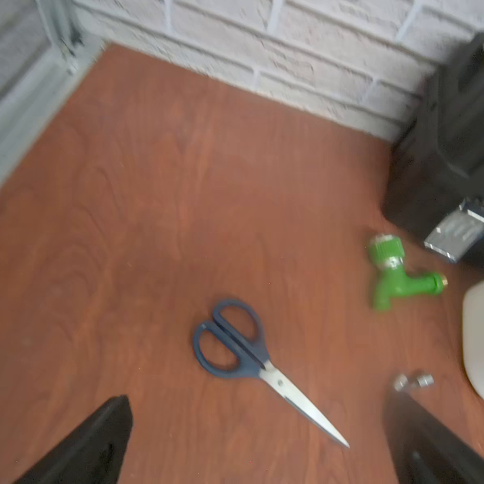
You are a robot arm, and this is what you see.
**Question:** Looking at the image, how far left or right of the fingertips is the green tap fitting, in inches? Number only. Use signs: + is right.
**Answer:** 6

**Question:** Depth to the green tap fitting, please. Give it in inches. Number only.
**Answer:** 12

